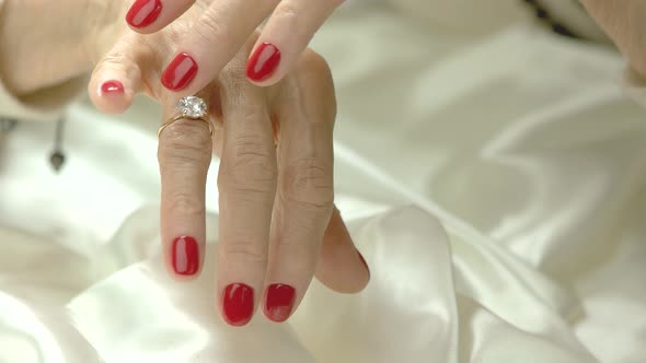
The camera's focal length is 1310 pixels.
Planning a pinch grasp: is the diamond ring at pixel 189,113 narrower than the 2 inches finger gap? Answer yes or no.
Yes.
